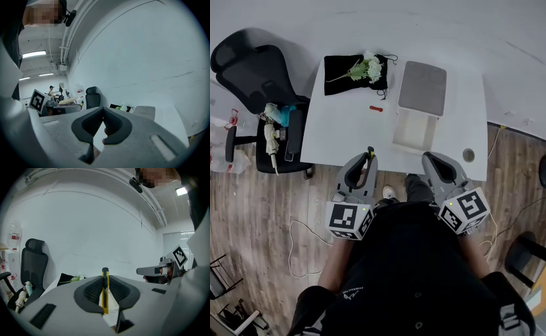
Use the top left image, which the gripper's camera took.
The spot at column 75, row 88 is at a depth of 147.6 cm.
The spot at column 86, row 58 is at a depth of 115.1 cm.
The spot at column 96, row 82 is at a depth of 102.4 cm.
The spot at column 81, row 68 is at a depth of 142.6 cm.
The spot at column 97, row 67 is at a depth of 92.3 cm.
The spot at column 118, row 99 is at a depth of 71.0 cm.
